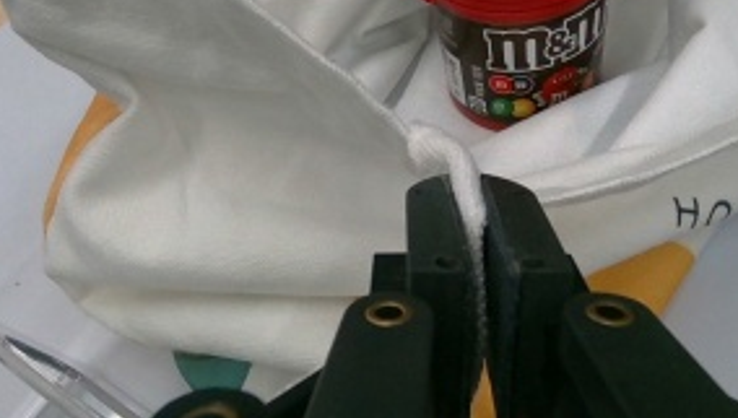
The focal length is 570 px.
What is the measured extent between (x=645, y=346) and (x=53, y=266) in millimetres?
177

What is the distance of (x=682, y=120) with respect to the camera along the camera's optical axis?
16.4 cm

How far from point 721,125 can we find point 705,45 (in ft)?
0.10

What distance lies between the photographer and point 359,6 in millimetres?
229

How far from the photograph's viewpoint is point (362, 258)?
152 mm

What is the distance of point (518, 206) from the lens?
0.306 ft

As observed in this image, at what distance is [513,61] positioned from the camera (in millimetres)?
192

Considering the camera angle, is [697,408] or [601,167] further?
[601,167]

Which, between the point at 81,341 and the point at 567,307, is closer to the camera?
the point at 567,307

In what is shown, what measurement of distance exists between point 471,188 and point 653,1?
203mm

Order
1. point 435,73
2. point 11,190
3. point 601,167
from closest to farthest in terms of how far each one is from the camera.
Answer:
point 601,167 < point 435,73 < point 11,190

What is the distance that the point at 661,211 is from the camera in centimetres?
16.0

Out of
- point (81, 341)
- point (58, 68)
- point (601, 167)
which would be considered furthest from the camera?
point (58, 68)

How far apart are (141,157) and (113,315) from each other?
0.179 ft

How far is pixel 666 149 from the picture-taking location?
15.9 centimetres

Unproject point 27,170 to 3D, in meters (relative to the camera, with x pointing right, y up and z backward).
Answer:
(-0.166, 0.019, -0.285)

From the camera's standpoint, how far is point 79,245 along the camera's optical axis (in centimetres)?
17.4

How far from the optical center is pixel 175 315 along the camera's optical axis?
17.9cm

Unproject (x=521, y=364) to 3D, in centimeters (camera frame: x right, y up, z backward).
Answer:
(2.2, -2.2, -7.9)

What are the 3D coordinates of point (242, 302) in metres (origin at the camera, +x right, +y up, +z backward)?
(-0.037, -0.028, -0.173)

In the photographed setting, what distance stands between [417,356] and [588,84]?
17.9 centimetres

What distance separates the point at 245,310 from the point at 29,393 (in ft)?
0.34
